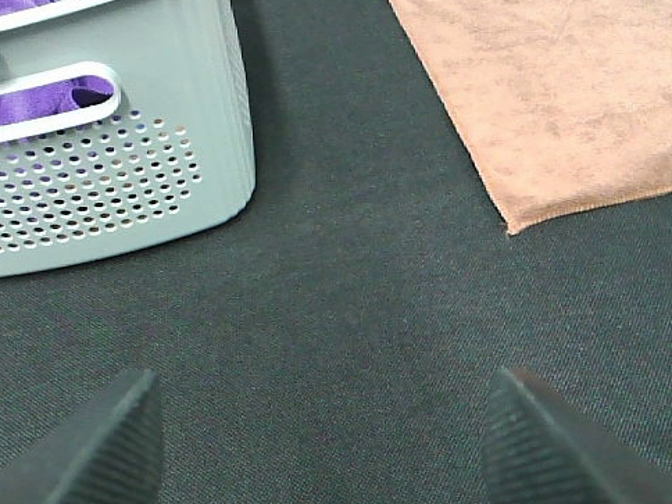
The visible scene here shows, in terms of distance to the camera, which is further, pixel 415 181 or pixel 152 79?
pixel 415 181

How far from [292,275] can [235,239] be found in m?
0.05

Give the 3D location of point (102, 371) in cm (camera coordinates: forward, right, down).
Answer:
(41.7, -14.2, 7.3)

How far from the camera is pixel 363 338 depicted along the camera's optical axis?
41.6 centimetres

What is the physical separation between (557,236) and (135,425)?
389 mm

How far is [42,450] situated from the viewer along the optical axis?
88mm

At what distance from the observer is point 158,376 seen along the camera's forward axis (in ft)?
1.35

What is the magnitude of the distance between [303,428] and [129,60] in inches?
8.55

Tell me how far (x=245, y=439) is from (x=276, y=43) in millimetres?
365

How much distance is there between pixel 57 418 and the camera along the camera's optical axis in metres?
0.40

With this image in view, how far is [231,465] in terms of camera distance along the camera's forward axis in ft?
1.23

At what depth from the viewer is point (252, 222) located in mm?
480

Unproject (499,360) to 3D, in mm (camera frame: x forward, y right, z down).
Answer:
(400, 94, 62)

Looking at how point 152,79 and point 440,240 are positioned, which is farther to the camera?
point 440,240

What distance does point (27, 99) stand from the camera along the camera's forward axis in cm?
36.5

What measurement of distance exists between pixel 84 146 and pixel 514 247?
271 millimetres

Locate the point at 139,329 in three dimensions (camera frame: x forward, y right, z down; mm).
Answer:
(434, -124, 49)

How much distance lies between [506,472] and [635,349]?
319mm

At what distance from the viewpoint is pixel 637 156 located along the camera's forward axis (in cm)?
48.6

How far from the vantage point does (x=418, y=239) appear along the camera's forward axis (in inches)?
18.05

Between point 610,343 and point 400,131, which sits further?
point 400,131
